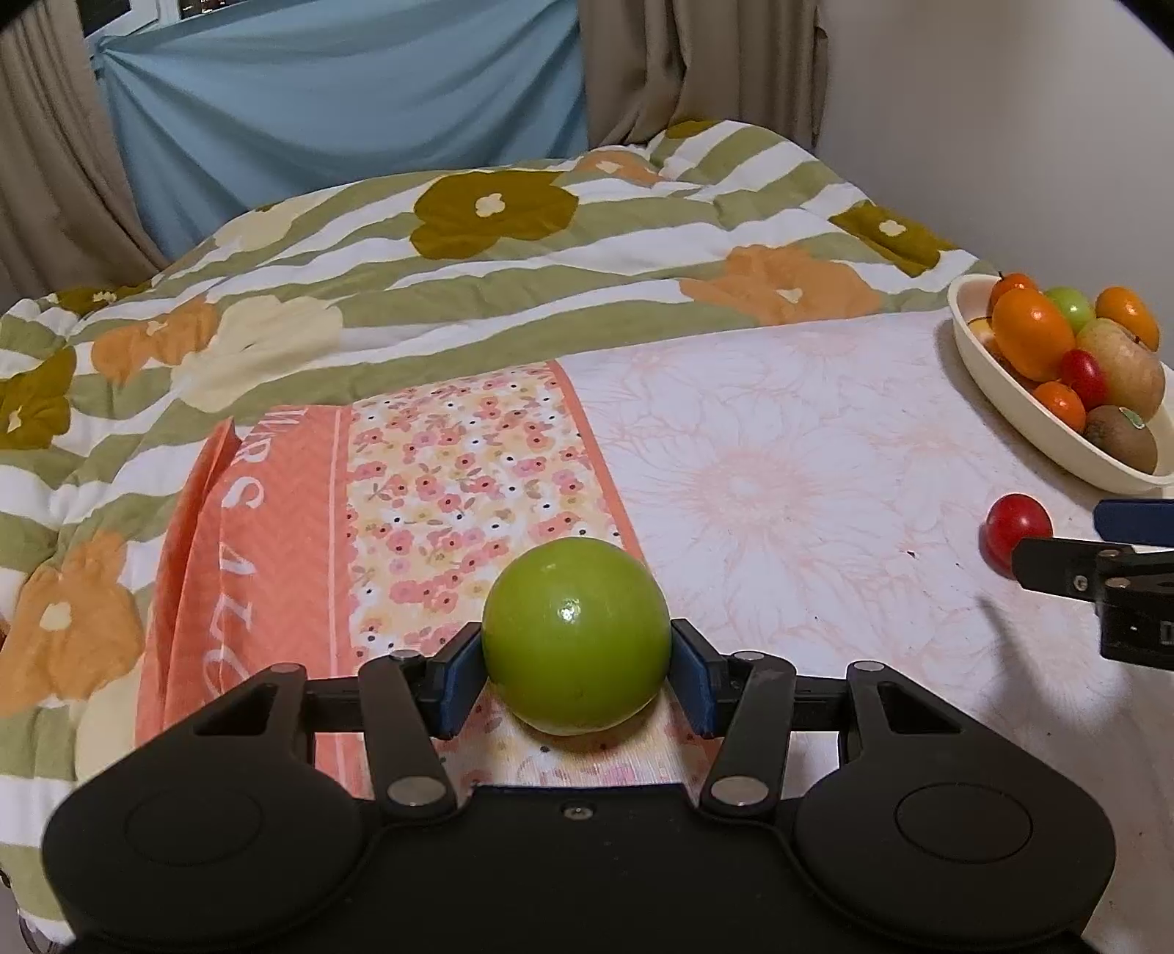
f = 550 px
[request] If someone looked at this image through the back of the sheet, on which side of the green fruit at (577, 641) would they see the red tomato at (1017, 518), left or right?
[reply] Left
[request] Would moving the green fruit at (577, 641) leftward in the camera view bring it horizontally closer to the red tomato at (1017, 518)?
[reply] No
